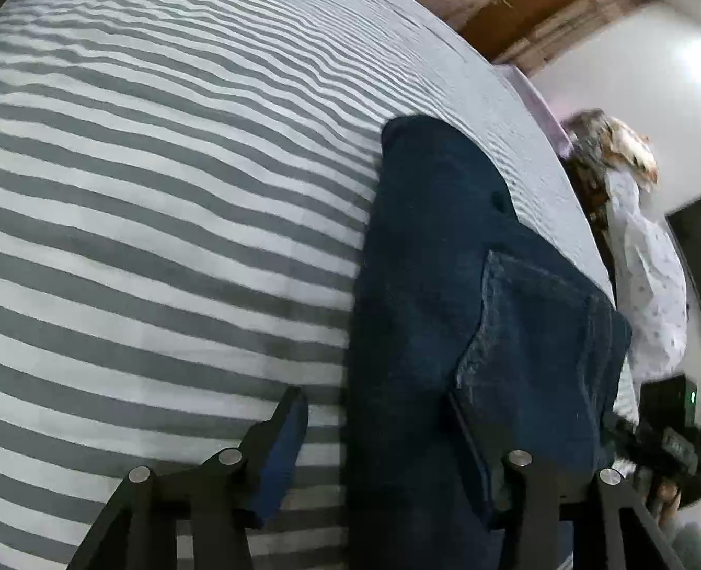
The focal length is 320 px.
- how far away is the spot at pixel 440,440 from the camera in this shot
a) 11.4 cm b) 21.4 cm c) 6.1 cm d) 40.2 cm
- a
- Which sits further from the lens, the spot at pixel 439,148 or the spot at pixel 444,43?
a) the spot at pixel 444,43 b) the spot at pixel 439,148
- a
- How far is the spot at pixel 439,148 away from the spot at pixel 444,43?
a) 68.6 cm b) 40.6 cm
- a
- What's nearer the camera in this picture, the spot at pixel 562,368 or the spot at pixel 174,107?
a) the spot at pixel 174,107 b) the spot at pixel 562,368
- a
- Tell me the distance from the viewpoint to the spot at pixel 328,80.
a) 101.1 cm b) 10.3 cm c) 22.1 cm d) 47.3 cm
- c
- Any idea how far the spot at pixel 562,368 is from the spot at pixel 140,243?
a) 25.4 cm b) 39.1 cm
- a
